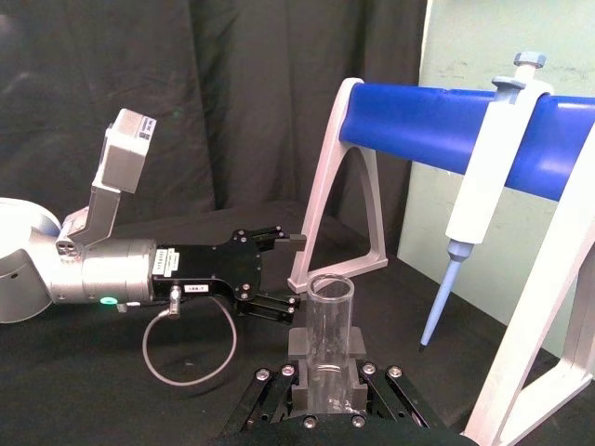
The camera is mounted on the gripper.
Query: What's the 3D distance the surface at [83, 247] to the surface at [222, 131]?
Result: approx. 49.6 centimeters
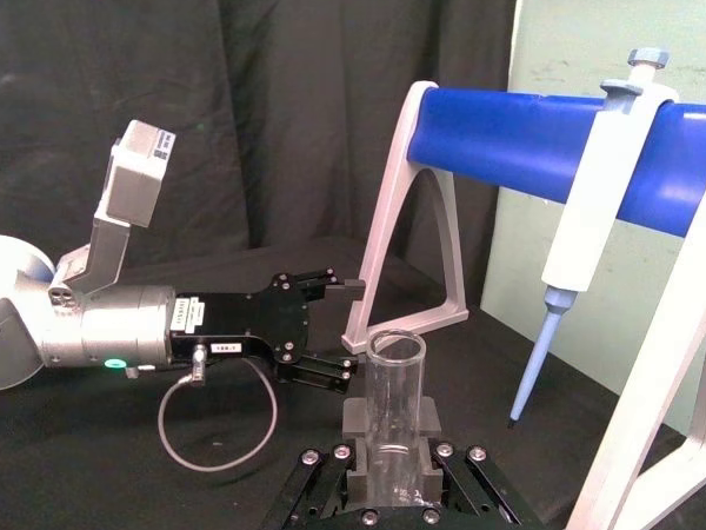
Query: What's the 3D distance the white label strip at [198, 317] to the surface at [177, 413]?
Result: approx. 13.7 centimeters
